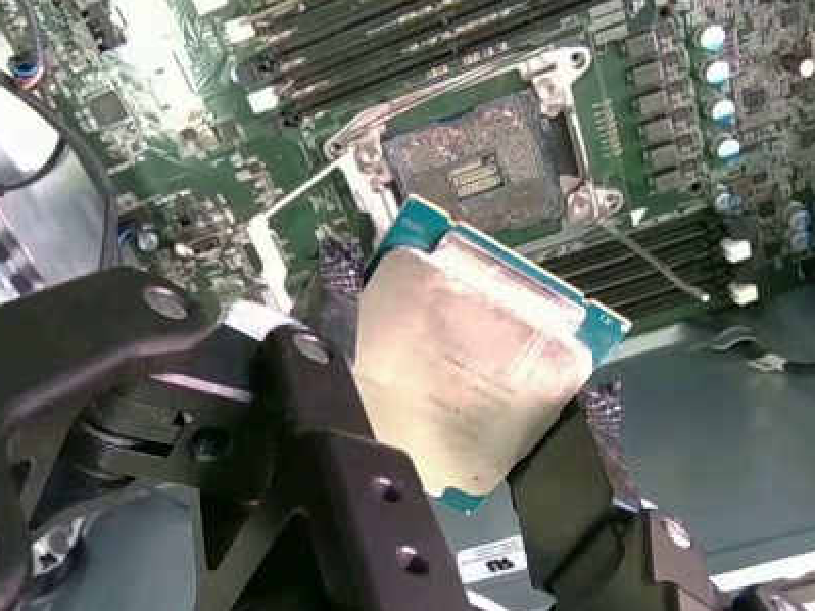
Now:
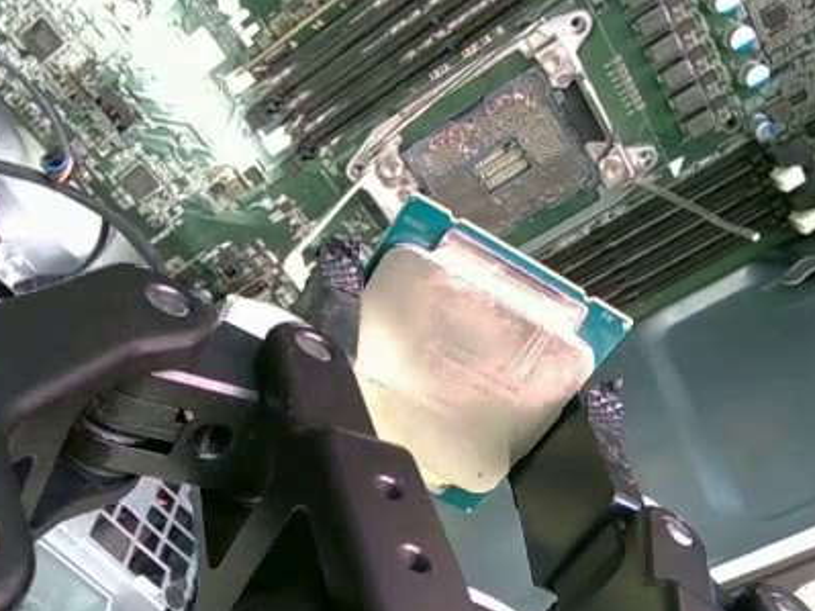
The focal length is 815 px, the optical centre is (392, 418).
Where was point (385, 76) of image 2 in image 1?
[383, 62]
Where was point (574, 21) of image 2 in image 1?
[575, 56]
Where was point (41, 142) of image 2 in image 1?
[11, 41]
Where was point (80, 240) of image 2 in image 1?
[30, 153]
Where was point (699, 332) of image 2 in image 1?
[626, 376]
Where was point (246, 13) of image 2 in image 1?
out of view
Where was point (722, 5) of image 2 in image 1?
[711, 75]
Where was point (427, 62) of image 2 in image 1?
[428, 59]
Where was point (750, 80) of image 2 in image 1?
[721, 152]
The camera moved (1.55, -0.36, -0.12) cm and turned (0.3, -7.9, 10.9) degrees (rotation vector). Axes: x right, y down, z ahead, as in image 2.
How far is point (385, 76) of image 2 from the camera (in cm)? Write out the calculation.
Same point in image 1: (383, 62)
Lens distortion: small
Corrected for the turn = (383, 62) rotated by (-0.3, 7.9, -10.9) degrees = (428, 64)
Parallax in x = 428 - 385 = 43 px
Pixels from centre = 428 - 392 = 36 px
Depth = (focal length * move right - pixels from centre * move ahead) / parallax = (815 * 1.55 - 36 * (-0.12)) / 43 = (1263.25 - (-4.32)) / 43 = 1267.57 / 43 = 29.5 cm
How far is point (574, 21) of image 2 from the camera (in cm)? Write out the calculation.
Same point in image 1: (575, 56)
Lens distortion: small
Corrected for the turn = (575, 56) rotated by (-0.3, 7.9, -10.9) degrees = (621, 8)
Parallax in x = 621 - 574 = 47 px
Pixels from centre = 621 - 392 = 229 px
Depth = (focal length * move right - pixels from centre * move ahead) / parallax = (815 * 1.55 - 229 * (-0.12)) / 47 = (1263.25 - (-27.48)) / 47 = 1290.73 / 47 = 27.5 cm
